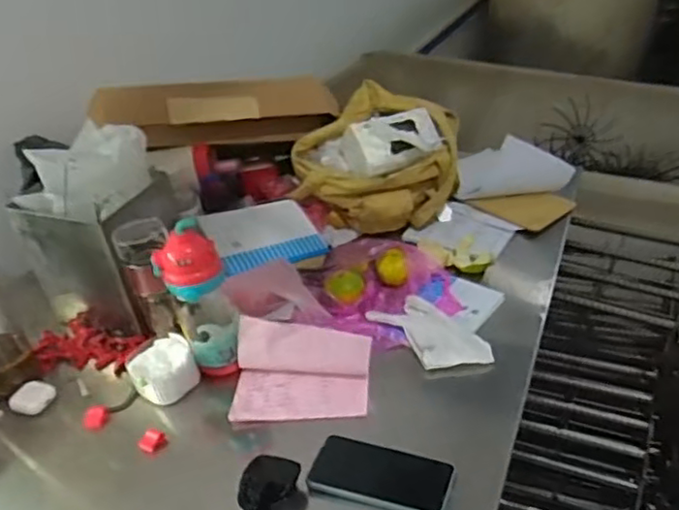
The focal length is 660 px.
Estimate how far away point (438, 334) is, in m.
0.927
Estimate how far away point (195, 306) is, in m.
0.813
